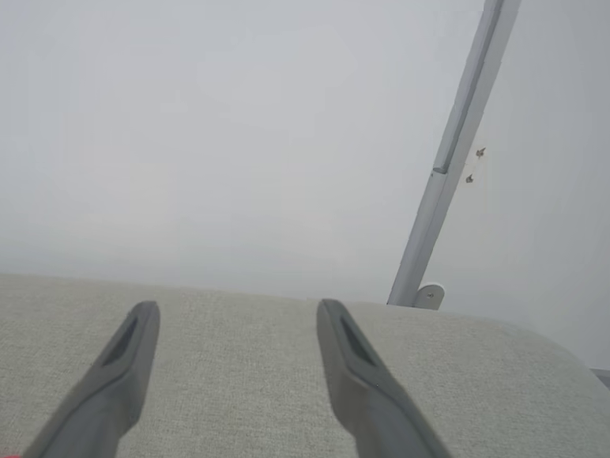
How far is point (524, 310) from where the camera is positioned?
73.7cm

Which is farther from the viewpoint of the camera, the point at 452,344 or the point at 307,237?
the point at 307,237

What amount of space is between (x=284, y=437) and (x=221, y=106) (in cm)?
36.7

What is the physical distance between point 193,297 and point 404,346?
21.1 cm

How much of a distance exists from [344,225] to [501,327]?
219 mm

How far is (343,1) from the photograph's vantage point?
44.2 centimetres

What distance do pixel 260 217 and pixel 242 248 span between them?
0.06m

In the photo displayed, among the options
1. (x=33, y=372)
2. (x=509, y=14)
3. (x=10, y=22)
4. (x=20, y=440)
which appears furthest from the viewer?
(x=509, y=14)

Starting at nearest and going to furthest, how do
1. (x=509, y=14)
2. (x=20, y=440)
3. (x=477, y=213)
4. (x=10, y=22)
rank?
(x=20, y=440) < (x=10, y=22) < (x=509, y=14) < (x=477, y=213)

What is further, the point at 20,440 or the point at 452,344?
the point at 452,344

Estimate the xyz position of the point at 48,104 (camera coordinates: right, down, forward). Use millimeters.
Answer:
(-311, -154, 433)

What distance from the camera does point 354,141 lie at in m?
0.52

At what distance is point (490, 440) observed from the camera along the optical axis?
1.020 feet

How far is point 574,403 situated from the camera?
0.37 metres

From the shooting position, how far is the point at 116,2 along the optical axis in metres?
0.40

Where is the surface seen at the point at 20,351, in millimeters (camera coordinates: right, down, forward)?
(-231, 100, 278)

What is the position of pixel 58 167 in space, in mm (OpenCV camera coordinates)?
(-324, -83, 468)

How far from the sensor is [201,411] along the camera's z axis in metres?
0.27

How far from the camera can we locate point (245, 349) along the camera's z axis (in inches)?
13.20

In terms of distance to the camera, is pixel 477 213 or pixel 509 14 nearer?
pixel 509 14

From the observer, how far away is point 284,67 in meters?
0.46

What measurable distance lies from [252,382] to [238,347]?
40 millimetres

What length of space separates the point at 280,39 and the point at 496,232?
43.4cm
